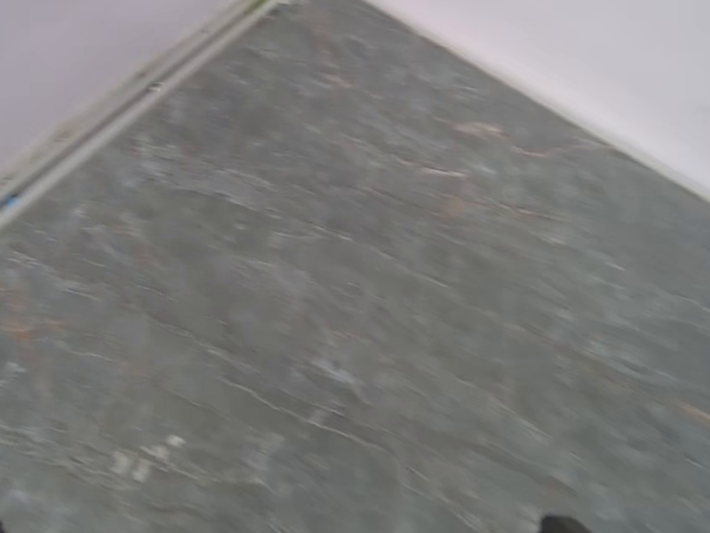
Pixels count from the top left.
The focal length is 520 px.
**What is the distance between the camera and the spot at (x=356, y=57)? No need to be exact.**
About 470 mm.

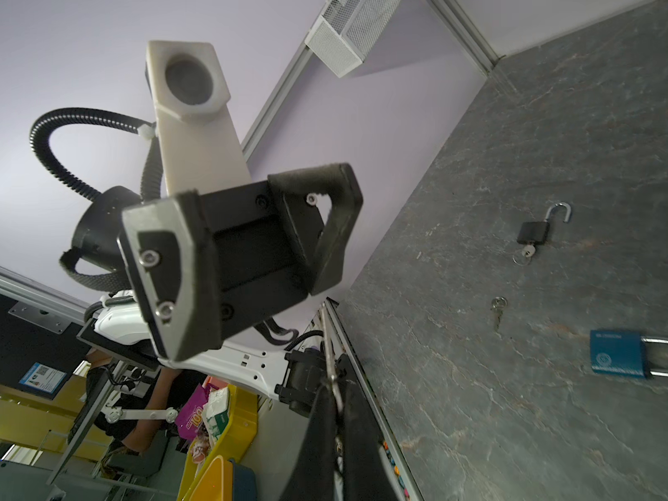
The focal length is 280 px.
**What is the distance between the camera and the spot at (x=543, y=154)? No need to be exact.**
About 430 mm.

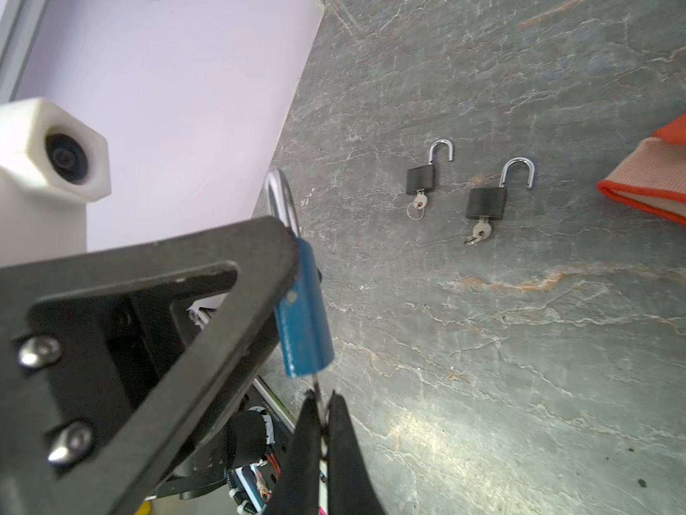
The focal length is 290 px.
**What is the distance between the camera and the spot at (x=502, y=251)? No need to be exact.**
About 286 mm.

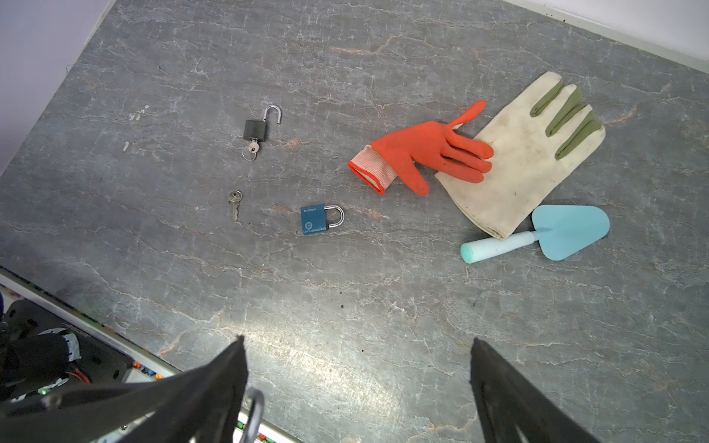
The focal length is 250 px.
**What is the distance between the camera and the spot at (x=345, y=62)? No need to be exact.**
About 413 mm.

